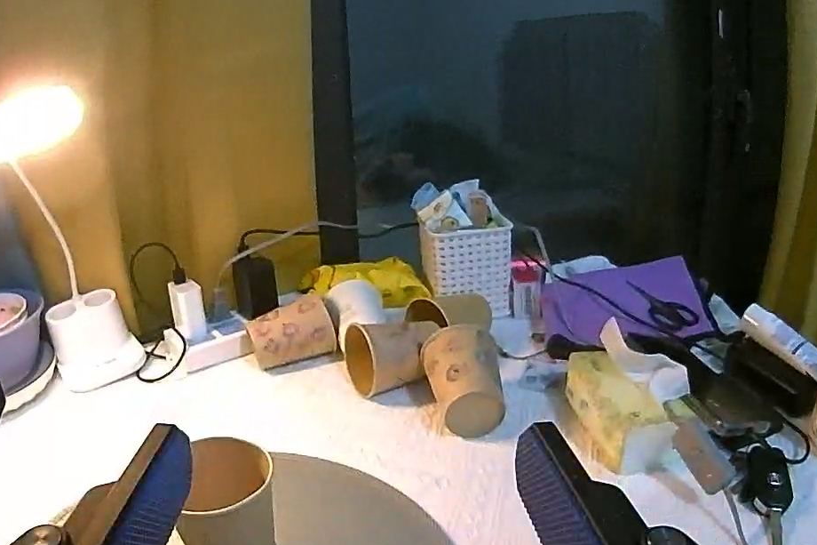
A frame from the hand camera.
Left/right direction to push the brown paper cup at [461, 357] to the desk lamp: left.
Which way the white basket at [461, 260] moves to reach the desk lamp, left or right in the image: left.
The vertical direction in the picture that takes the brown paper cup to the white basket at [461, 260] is up.
